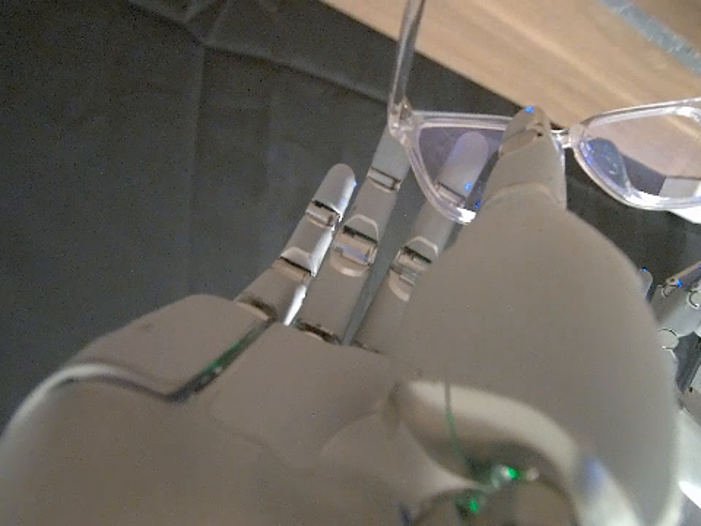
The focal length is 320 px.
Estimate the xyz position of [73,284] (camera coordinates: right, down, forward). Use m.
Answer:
(-0.406, 0.031, 0.542)

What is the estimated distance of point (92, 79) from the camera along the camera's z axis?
480 mm

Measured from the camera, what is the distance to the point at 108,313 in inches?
21.97

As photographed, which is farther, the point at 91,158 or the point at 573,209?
the point at 573,209

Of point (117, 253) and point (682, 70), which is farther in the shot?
point (117, 253)

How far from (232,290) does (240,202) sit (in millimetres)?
134

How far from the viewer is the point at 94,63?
0.476 metres

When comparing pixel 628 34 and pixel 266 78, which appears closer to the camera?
pixel 628 34

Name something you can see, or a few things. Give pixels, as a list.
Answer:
- glasses [577, 154]

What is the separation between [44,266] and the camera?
0.532m

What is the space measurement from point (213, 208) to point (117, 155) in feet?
0.436

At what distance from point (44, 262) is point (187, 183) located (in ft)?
0.746

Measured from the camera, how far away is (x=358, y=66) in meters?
0.495

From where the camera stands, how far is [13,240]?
52.0 centimetres

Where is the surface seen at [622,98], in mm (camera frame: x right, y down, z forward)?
(361, -201, 392)

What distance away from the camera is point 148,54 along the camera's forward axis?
0.477 metres

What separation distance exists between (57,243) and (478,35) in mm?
634

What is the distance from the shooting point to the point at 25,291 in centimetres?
54.0
